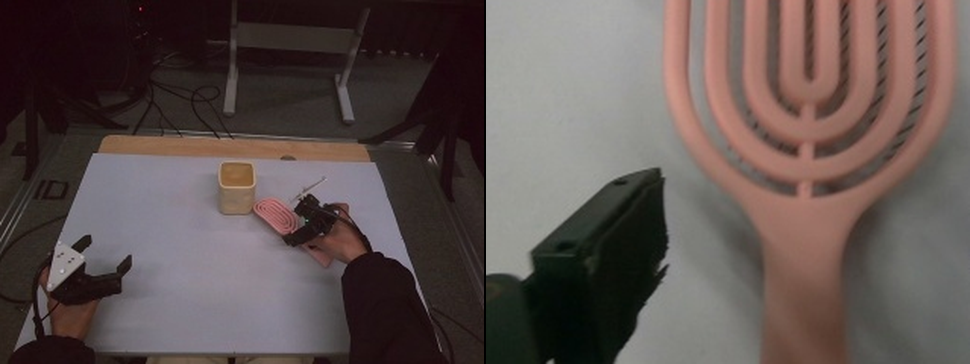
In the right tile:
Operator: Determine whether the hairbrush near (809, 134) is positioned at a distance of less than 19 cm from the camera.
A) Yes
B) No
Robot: A) Yes
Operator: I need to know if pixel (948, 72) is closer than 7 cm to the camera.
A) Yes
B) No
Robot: B) No
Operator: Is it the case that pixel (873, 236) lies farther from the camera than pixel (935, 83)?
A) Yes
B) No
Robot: A) Yes
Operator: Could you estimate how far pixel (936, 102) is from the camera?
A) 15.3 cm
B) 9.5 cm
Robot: B) 9.5 cm
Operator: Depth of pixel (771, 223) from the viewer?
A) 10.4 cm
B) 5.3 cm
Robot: A) 10.4 cm
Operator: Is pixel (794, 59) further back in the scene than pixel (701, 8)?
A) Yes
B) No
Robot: B) No
